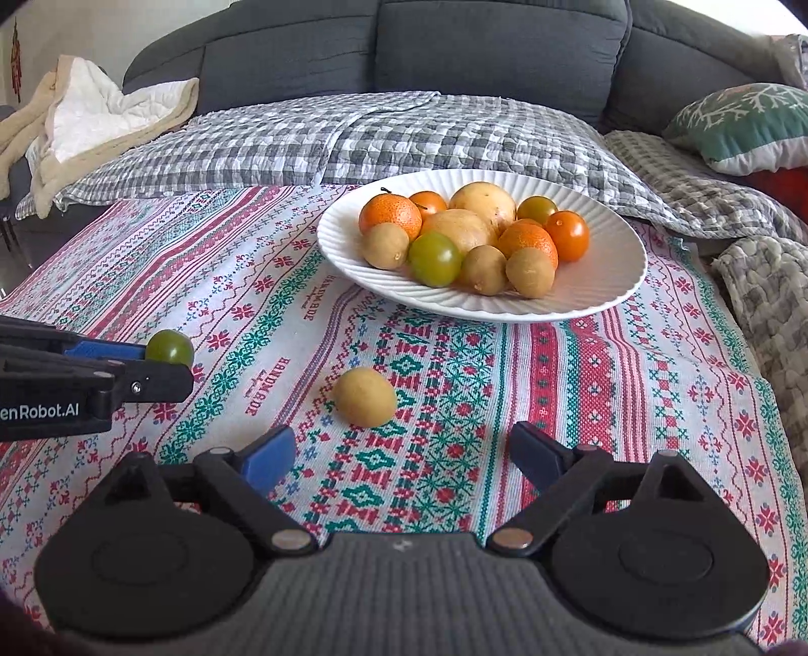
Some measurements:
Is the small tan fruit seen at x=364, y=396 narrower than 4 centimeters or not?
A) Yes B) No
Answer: A)
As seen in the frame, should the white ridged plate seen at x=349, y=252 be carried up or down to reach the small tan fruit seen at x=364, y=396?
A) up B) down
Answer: B)
